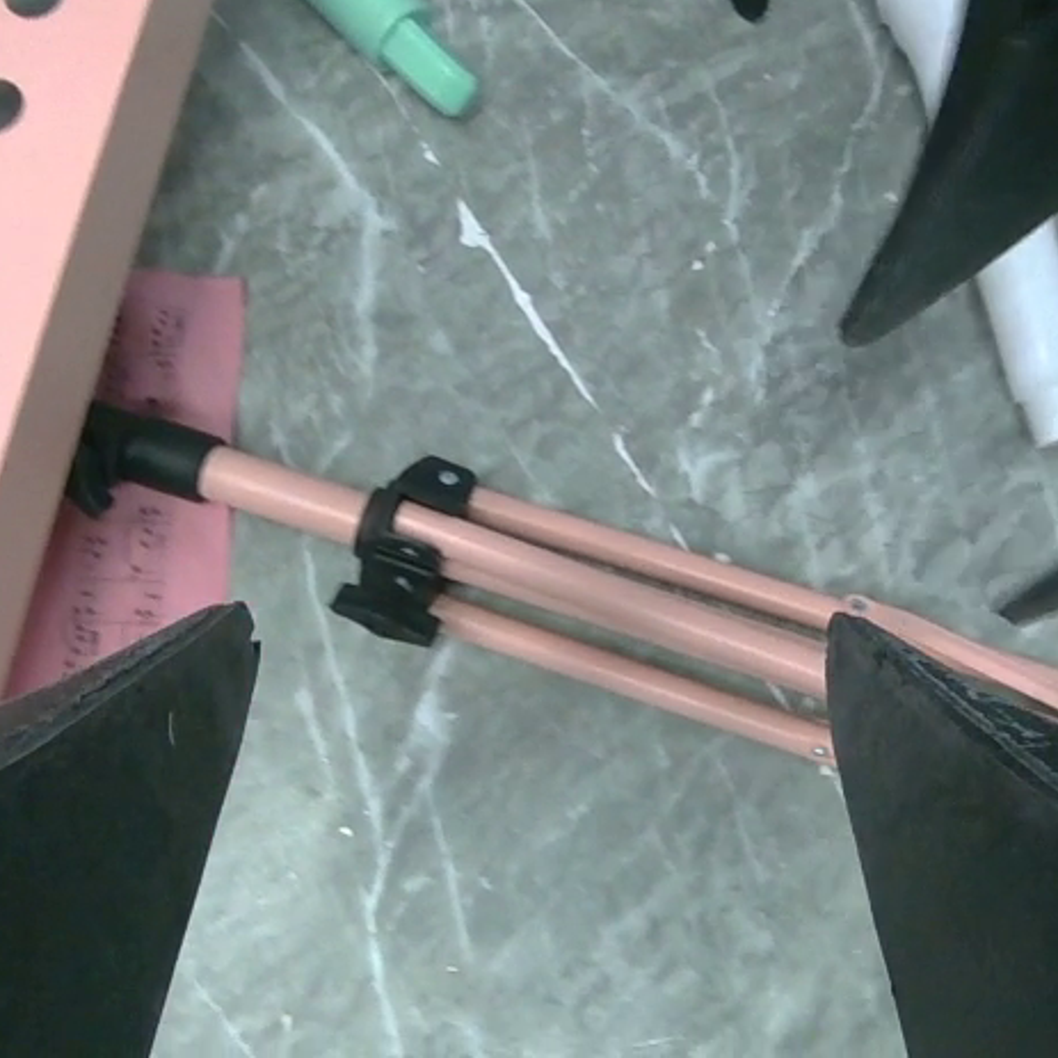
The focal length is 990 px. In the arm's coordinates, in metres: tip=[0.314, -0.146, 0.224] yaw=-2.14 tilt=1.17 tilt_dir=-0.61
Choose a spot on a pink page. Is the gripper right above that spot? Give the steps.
Pink page: at (140, 574)
Going straight down, the gripper lands at: (497, 729)
Offset right in the picture ~ -0.125 m
Offset up in the picture ~ 0.048 m
Picture right, in the arm's axes = (cos(yaw), sin(yaw)) = (cos(-2.14), sin(-2.14)) = (-0.539, -0.842)
Picture up, in the arm's axes = (-sin(yaw), cos(yaw)) = (0.842, -0.539)
Move = offset right * picture right + offset up * picture up = -0.125 * (-0.539, -0.842) + 0.048 * (0.842, -0.539) = (0.108, 0.079) m
New position = tip + move = (0.314, -0.146) + (0.108, 0.079) = (0.422, -0.067) m
Length of the move = sqrt(0.108**2 + 0.079**2) = 0.134 m
Lined up (within 0.02 m)? 0.134 >= 0.02, so no
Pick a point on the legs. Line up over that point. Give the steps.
Legs: at (636, 592)
Going straight down, the gripper lands at: (497, 729)
Offset right in the picture ~ 0.043 m
Offset up in the picture ~ 0.041 m
Picture right, in the arm's axes = (cos(yaw), sin(yaw)) = (cos(-2.14), sin(-2.14)) = (-0.539, -0.842)
Picture up, in the arm's axes = (-sin(yaw), cos(yaw)) = (0.842, -0.539)
Move = offset right * picture right + offset up * picture up = 0.043 * (-0.539, -0.842) + 0.041 * (0.842, -0.539) = (0.011, -0.058) m
New position = tip + move = (0.314, -0.146) + (0.011, -0.058) = (0.325, -0.204) m
Length of the move = sqrt(0.011**2 + (-0.058)**2) = 0.059 m
Lined up before moving (within 0.02 m)? 0.059 >= 0.02, so no
